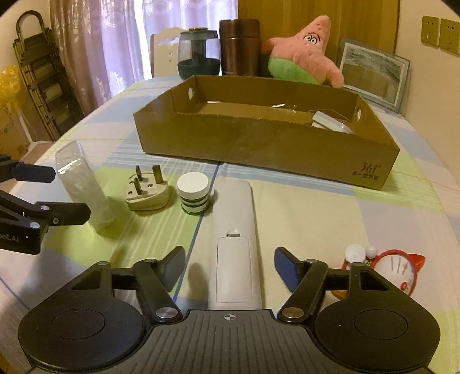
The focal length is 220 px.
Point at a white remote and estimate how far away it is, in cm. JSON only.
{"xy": [233, 288], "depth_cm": 14.1}
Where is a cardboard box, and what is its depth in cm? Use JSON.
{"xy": [254, 121], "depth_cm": 21.5}
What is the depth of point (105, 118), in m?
0.402
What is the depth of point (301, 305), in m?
0.061
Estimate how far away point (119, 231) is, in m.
0.196
